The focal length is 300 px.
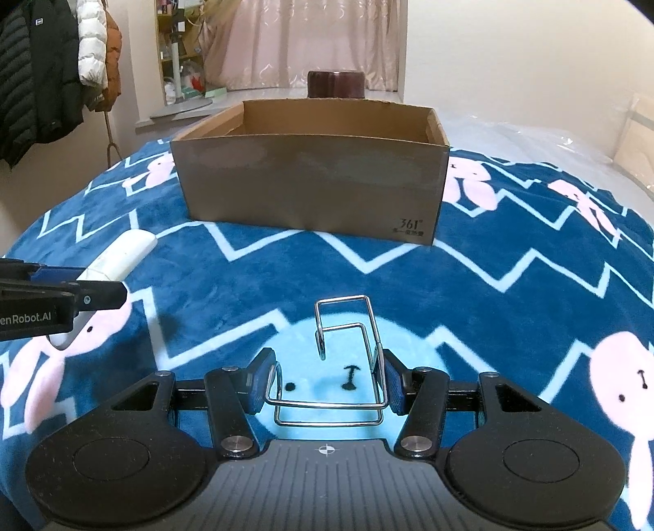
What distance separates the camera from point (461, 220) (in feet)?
1.282

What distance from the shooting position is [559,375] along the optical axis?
0.667 feet

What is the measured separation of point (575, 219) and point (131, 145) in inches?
81.47

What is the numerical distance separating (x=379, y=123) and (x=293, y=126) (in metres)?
0.149

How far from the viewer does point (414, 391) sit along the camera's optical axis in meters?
0.091

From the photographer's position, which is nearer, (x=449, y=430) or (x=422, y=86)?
(x=449, y=430)

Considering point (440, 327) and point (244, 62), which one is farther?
point (244, 62)

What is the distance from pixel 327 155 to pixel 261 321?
18.0 centimetres

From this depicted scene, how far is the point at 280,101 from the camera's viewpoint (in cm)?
45.0

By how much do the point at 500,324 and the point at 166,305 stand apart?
330mm

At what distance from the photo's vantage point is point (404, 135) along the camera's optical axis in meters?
0.450

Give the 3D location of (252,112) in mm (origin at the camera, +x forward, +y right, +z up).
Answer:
(471, -131, 301)

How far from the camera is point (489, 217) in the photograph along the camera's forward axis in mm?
397

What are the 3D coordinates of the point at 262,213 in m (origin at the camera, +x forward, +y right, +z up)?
(0.371, -0.081, 0.087)

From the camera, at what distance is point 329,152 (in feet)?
0.974

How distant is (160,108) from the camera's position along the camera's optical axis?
147.1cm

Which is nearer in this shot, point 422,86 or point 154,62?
point 422,86
